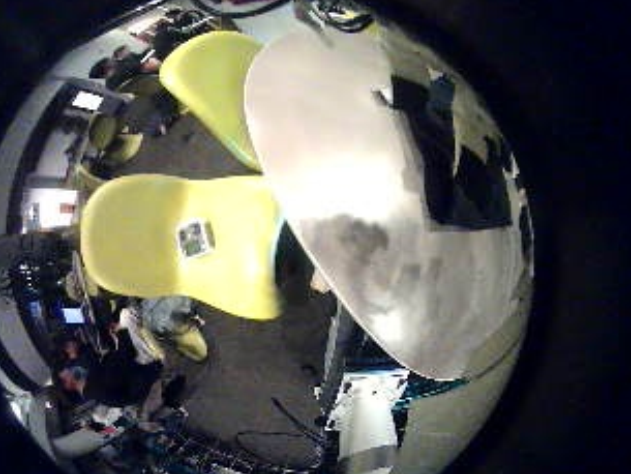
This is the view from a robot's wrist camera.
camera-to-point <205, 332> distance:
90 centimeters
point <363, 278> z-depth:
16 centimeters
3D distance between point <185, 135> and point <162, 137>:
47 centimeters
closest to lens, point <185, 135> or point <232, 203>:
point <232, 203>
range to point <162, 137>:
106 centimeters
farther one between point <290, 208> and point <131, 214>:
point <131, 214>
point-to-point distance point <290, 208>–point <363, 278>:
10 centimeters
